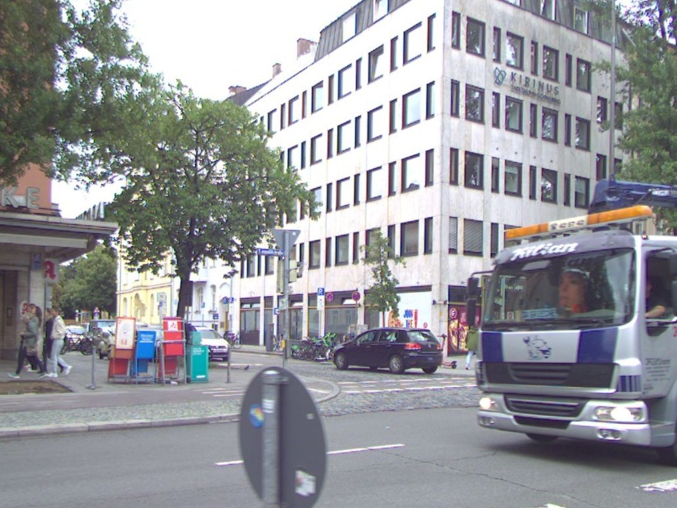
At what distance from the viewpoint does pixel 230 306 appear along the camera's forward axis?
173ft

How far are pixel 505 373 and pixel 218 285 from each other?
47.9m

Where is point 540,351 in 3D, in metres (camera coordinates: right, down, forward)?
(2.49, 1.18, 8.61)

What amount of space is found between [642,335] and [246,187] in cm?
1533

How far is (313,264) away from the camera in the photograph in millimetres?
42773

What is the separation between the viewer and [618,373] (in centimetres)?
792

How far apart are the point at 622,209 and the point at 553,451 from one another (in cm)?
361

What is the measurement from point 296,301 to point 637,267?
3587 cm

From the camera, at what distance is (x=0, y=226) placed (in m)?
16.8

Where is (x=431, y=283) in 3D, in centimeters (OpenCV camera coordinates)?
(449, 144, 3363)

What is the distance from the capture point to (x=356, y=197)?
39306 mm

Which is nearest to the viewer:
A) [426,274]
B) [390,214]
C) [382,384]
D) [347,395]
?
[347,395]

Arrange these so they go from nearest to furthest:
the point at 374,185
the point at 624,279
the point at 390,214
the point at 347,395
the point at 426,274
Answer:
the point at 624,279 → the point at 347,395 → the point at 426,274 → the point at 390,214 → the point at 374,185

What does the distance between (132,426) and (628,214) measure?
7.16 m

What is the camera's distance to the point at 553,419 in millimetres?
8362

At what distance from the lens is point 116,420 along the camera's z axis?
950cm

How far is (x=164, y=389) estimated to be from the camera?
44.3ft

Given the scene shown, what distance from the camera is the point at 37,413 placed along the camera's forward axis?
9.53 m

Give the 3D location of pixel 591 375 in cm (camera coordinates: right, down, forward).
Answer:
(297, 140, 824)

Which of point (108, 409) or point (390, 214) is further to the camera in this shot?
point (390, 214)

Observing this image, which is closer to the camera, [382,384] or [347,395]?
[347,395]

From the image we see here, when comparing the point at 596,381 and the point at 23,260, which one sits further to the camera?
the point at 23,260

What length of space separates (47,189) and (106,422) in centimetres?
1170
